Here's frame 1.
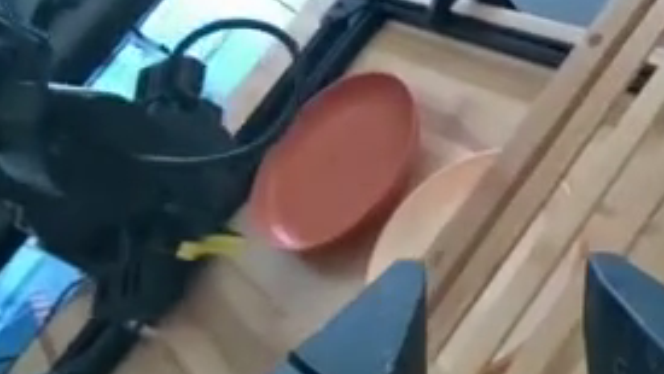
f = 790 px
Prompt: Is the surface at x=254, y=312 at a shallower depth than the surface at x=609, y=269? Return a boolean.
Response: false

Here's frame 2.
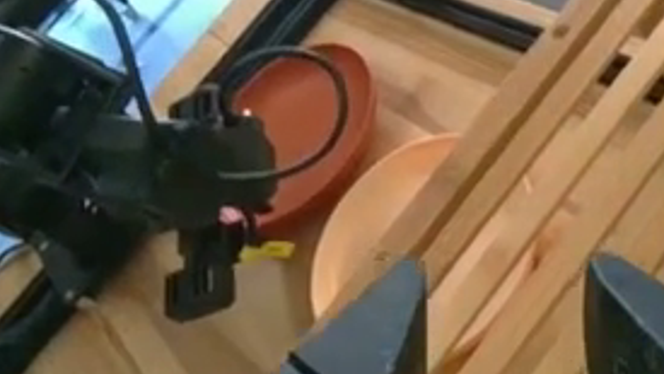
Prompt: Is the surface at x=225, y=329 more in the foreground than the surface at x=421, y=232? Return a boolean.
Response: false

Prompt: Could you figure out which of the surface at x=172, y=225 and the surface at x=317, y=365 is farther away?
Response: the surface at x=172, y=225

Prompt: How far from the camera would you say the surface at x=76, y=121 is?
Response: 50.2 centimetres

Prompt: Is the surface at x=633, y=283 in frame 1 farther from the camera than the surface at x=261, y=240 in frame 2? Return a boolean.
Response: false

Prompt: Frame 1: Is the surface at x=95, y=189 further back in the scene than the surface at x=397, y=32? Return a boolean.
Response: false

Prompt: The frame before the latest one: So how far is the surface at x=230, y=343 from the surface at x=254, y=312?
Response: 3.6 centimetres

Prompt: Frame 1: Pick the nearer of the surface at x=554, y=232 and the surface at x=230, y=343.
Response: the surface at x=554, y=232

